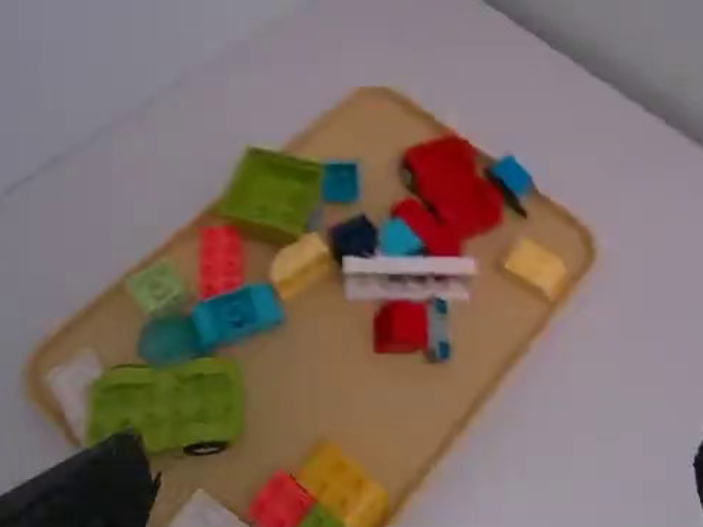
Estimate the physical length of the yellow block at x=329, y=475 from the picture. (in cm) No need to be exact. Approximately 6 cm
Depth-wise, which is further back, the red block at x=282, y=504 or the wooden tray? The wooden tray
How much distance separates the camera from the yellow block at x=329, y=475 in cm? No need to be exact. Approximately 36 cm
